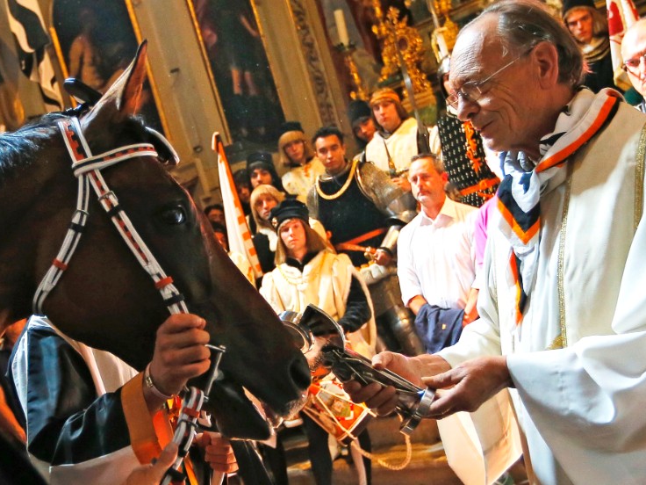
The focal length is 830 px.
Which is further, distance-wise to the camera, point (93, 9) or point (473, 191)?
point (93, 9)

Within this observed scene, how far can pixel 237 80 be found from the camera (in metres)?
9.65

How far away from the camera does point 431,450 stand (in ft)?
21.8

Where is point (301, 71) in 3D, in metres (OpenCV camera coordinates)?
(-0.24, -1.93, 9.37)

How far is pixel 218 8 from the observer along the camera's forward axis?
380 inches

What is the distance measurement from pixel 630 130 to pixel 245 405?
3.79 feet

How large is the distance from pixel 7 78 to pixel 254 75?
3171mm

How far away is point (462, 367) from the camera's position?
196cm

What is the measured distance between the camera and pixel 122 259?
1747 mm

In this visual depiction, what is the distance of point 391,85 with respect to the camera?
28.9ft

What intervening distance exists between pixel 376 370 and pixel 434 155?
493 centimetres

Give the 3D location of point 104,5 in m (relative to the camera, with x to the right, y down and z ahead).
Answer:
(-2.68, -2.89, 10.16)

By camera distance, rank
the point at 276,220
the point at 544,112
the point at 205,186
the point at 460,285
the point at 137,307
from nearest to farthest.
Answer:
the point at 137,307
the point at 544,112
the point at 460,285
the point at 276,220
the point at 205,186

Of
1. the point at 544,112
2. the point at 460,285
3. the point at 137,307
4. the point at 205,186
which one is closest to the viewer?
the point at 137,307

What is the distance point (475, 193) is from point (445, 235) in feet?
4.07

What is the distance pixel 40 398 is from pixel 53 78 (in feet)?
28.9

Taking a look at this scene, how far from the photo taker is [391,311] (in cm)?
724

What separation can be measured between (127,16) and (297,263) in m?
4.85

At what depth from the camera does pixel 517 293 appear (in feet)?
7.28

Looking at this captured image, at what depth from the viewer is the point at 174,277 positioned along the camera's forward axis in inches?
70.0

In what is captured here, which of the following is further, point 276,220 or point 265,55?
point 265,55

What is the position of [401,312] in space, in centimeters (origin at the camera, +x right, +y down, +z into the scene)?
(68, 61, 716)

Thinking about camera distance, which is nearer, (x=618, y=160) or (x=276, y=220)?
(x=618, y=160)
